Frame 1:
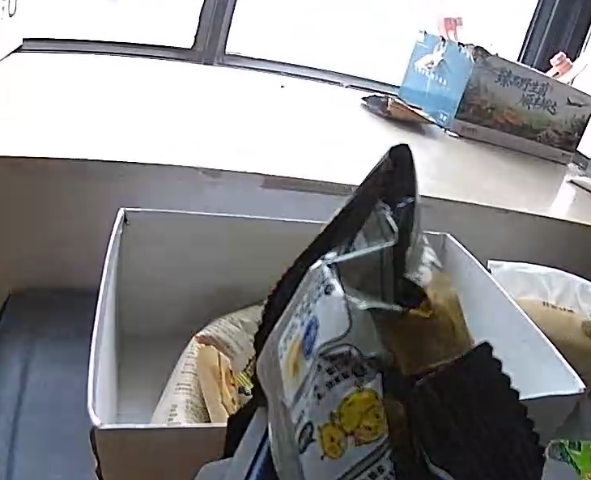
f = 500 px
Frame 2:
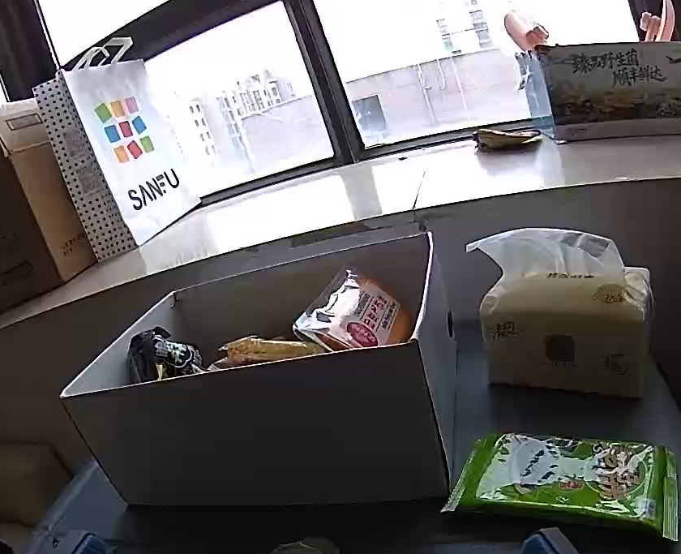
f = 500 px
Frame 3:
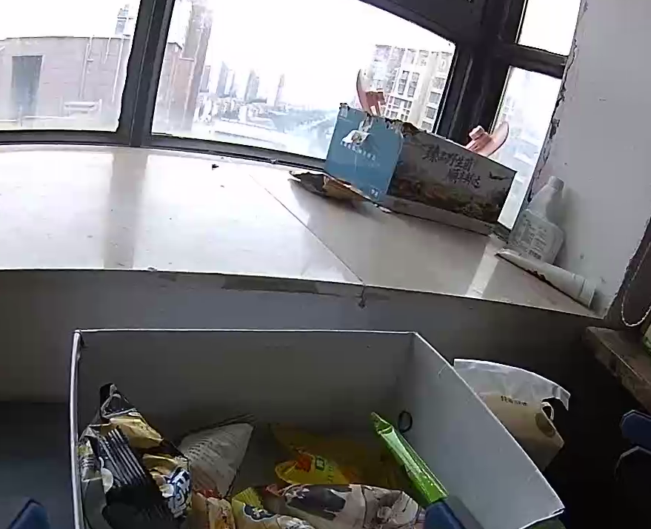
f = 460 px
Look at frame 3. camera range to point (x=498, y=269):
28 in.
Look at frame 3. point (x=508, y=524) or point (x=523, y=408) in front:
Point (x=508, y=524).
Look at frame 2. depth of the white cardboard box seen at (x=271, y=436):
12 in.
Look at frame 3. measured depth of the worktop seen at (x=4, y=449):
11 in.
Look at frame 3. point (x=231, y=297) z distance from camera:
15 in.
